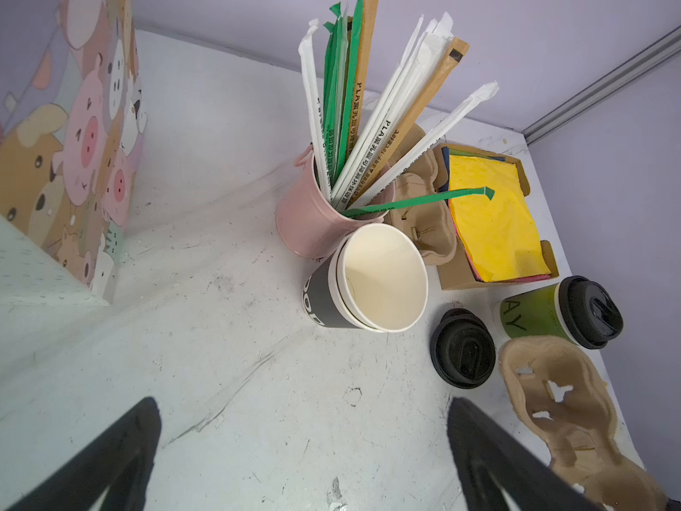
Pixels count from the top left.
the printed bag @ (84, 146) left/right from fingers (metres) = left 0.124
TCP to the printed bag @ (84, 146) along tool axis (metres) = 0.104
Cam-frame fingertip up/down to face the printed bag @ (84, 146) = up
